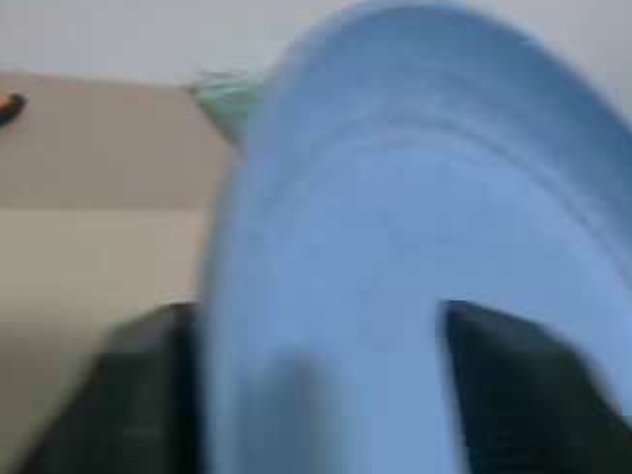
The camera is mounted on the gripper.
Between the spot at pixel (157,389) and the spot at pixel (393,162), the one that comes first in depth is the spot at pixel (157,389).
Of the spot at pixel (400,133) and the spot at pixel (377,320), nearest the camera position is the spot at pixel (377,320).
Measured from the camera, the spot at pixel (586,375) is 3.2in away.
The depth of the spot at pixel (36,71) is 23.0in.
